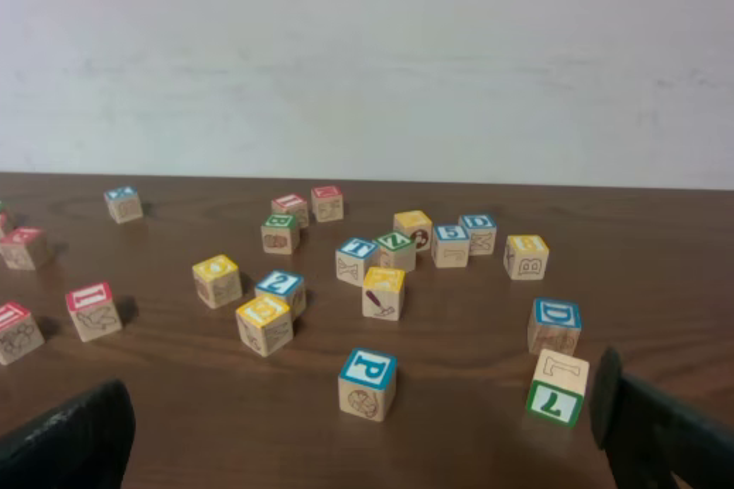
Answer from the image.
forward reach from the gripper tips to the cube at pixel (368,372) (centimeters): 15.7
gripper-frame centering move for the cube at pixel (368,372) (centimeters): 0.5 to the right, 11.6 down
